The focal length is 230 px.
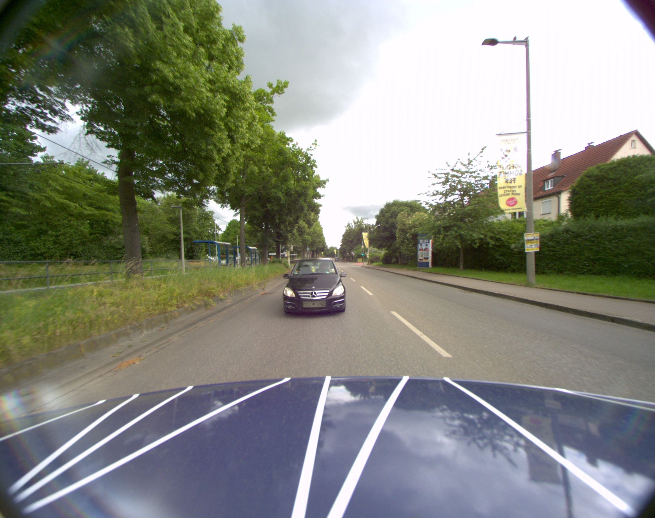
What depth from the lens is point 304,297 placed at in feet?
19.7

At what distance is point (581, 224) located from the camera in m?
11.5

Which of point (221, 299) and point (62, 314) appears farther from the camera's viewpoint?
point (221, 299)

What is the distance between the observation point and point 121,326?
4387 mm

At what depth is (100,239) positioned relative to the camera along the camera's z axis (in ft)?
84.2

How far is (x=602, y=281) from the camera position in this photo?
32.9 feet

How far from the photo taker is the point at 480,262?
19298 mm

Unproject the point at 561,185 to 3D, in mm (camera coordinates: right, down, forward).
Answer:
(22591, -7428, 22367)

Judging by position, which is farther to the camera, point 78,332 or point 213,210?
point 213,210

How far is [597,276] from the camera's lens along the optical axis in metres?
11.0

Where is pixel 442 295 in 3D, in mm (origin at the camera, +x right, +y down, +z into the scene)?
(5064, 1497, 10274)

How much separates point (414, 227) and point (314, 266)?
20880 millimetres

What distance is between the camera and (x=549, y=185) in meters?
23.4

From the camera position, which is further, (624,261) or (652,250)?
(624,261)

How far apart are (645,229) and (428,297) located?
28.9 ft

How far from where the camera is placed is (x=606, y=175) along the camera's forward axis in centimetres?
1131

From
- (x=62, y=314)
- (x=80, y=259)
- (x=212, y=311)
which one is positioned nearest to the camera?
(x=62, y=314)

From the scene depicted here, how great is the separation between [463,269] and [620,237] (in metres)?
8.72

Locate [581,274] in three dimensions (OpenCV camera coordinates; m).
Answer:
(12.73, 0.63, 11.59)

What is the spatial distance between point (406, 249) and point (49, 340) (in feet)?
89.0

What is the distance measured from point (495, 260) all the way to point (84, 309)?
21.5 meters

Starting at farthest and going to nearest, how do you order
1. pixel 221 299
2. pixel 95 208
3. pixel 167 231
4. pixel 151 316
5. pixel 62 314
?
pixel 167 231 → pixel 95 208 → pixel 221 299 → pixel 151 316 → pixel 62 314

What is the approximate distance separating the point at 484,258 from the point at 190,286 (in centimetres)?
2046
